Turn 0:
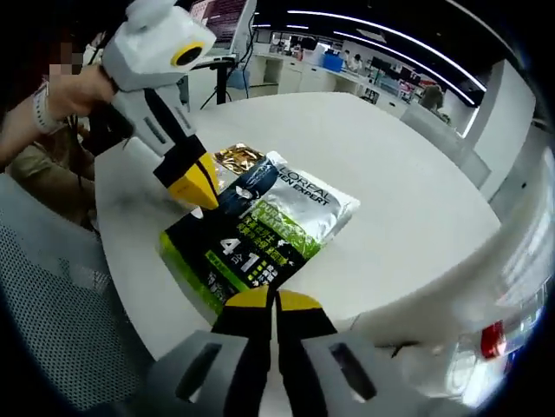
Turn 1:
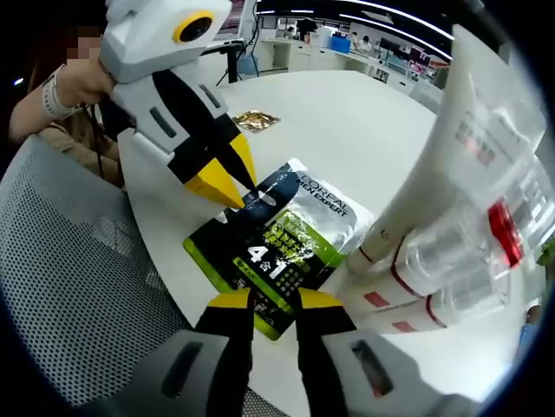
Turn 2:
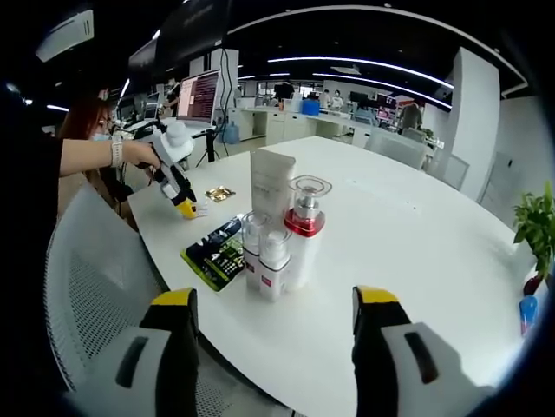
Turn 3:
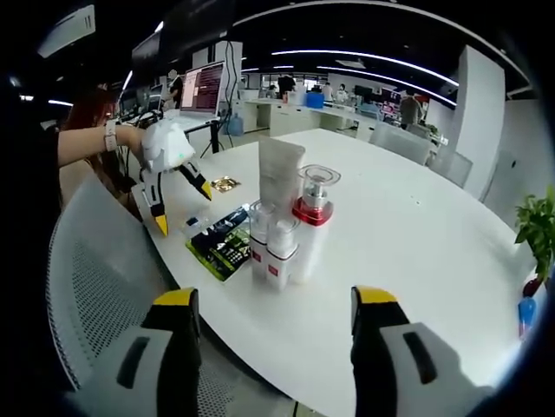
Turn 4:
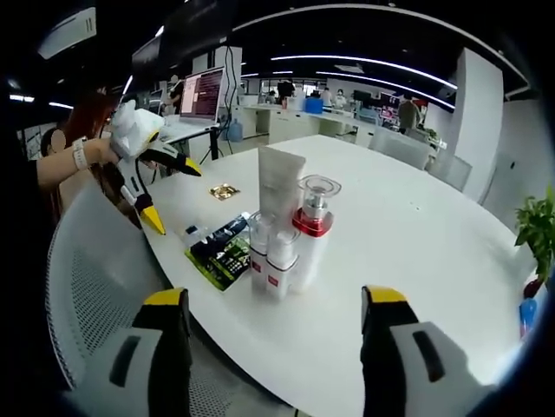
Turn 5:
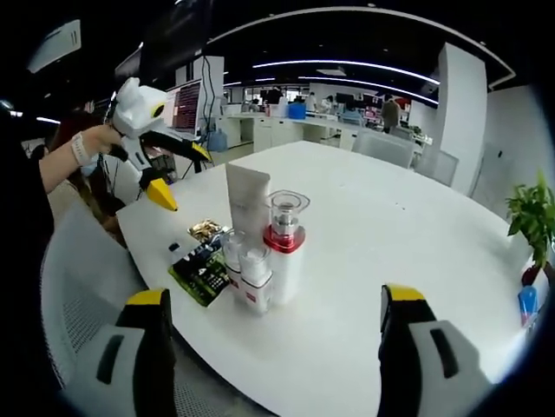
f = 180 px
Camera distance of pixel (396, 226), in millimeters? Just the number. 403
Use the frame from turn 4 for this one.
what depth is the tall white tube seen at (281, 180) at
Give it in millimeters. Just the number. 188
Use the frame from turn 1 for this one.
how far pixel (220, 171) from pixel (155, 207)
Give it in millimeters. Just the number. 112
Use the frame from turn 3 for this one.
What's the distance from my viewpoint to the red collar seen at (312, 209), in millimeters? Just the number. 179
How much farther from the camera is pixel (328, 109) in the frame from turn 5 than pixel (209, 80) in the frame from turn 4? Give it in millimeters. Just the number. 3926
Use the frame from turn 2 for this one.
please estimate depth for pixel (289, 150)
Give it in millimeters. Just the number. 823
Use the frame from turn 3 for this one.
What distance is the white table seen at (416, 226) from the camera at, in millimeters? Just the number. 361
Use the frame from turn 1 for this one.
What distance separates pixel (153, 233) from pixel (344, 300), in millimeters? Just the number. 185
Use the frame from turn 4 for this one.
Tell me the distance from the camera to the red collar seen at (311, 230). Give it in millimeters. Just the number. 176
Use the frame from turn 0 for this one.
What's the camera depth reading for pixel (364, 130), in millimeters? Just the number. 443
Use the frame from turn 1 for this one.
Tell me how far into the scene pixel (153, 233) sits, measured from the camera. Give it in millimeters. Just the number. 155
